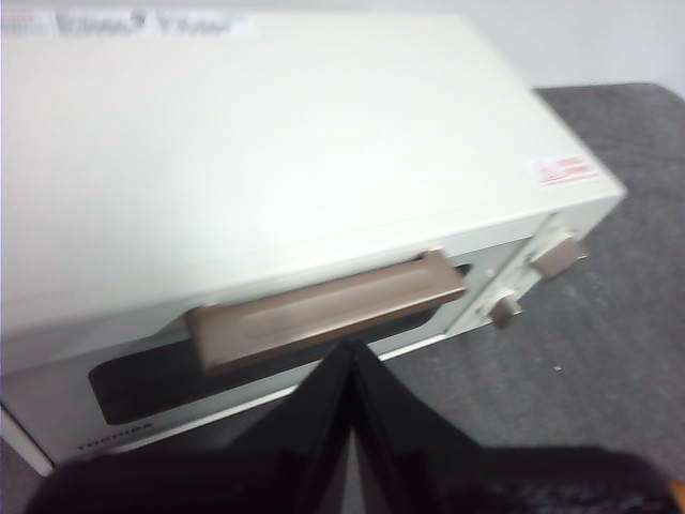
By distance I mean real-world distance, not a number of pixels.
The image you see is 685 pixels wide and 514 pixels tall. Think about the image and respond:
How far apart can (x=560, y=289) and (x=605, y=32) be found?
47.5 centimetres

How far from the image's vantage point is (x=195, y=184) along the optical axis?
8.90 inches

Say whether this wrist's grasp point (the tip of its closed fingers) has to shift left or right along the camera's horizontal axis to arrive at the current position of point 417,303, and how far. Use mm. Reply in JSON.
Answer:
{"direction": "right", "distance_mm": 31}

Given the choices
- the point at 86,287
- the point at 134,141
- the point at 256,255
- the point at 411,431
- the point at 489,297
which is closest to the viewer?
the point at 411,431

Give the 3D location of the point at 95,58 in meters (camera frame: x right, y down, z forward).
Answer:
(-0.136, -0.107, 0.261)

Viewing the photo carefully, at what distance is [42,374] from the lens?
7.78 inches

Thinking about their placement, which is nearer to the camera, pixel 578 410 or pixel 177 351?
pixel 177 351

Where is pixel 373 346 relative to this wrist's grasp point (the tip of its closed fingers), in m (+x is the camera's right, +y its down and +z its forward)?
(0.016, 0.039, 0.253)

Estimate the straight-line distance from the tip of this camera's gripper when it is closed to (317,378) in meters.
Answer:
0.020

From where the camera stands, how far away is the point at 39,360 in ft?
0.611

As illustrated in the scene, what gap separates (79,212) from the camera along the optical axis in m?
0.202

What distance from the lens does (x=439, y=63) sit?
1.129 feet

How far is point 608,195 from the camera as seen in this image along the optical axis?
30.3 cm

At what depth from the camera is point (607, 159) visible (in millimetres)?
720

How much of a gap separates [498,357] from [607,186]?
0.212 meters

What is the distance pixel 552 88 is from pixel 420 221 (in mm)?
689

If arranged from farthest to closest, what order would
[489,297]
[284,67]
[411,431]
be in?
1. [489,297]
2. [284,67]
3. [411,431]

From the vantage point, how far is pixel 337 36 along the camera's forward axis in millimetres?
332

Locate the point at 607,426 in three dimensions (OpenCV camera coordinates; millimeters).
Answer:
(235, 155, 447)

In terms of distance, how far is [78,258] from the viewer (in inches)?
7.48

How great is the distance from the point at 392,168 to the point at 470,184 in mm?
46

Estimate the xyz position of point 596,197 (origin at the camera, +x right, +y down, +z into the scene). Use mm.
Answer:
(150, -37, 298)

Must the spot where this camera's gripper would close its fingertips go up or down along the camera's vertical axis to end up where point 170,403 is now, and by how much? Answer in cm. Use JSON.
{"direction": "down", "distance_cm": 5.5}

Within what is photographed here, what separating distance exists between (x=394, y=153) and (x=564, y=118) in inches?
23.50

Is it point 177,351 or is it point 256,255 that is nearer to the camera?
point 256,255

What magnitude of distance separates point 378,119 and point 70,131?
0.161m

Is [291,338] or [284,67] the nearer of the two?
[291,338]
